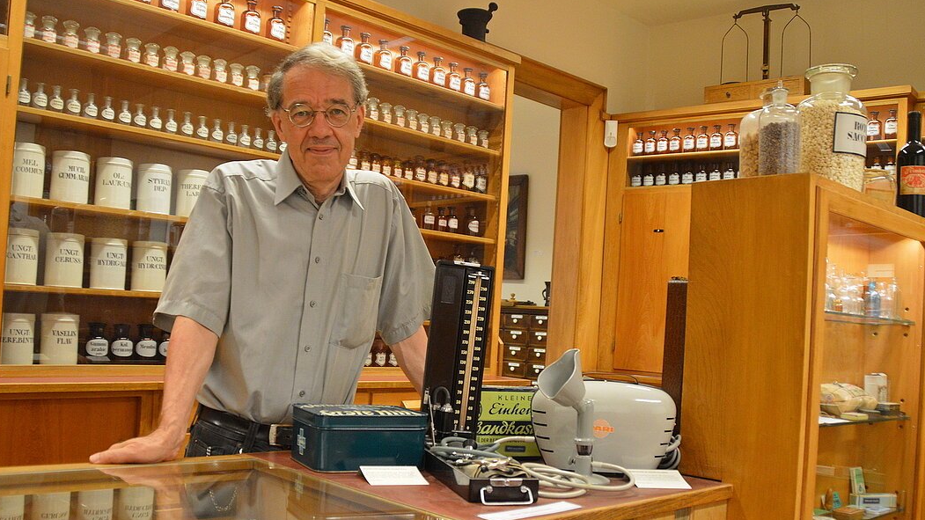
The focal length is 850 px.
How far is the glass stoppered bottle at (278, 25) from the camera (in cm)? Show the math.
Edge pixels: (279, 6), (275, 40)
Actual size ≈ 14.9 cm
Size in pixels = √((279 - 275)² + (40 - 6)²) = 34 px
Distance = focal length · actual size / size in pixels = 850 · 14.9 / 34 = 372.5 cm
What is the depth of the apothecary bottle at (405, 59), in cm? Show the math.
Edge pixels: (405, 45), (405, 75)
Actual size ≈ 15.3 cm
Size in pixels = 75 - 45 = 30 px
Distance = focal length · actual size / size in pixels = 850 · 15.3 / 30 = 433.5 cm
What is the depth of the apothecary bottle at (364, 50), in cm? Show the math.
Edge pixels: (366, 32), (365, 64)
Actual size ≈ 15.2 cm
Size in pixels = √((366 - 365)² + (64 - 32)²) = 32 px
Distance = focal length · actual size / size in pixels = 850 · 15.2 / 32 = 403.8 cm
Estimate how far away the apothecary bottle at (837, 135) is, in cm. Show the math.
Edge pixels: (832, 64), (832, 181)
Actual size ≈ 26.9 cm
Size in pixels = 181 - 64 = 117 px
Distance = focal length · actual size / size in pixels = 850 · 26.9 / 117 = 195.4 cm
